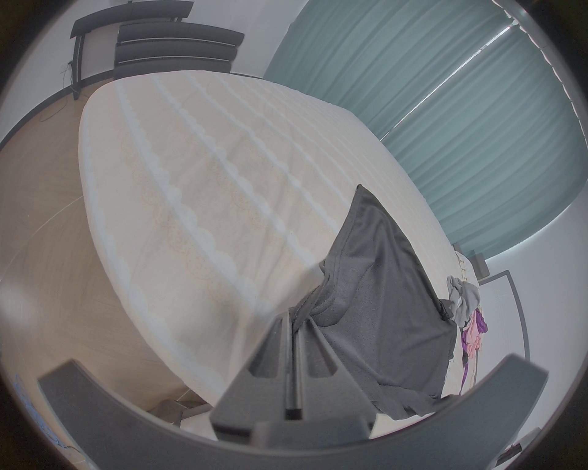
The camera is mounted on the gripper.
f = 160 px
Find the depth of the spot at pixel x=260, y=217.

The depth is 6.7 inches.

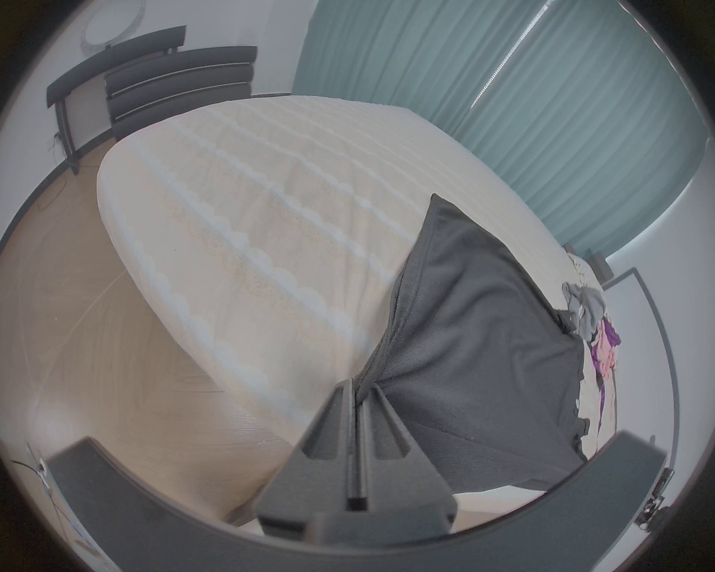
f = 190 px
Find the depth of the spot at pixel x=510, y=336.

The depth is 8.5 inches.

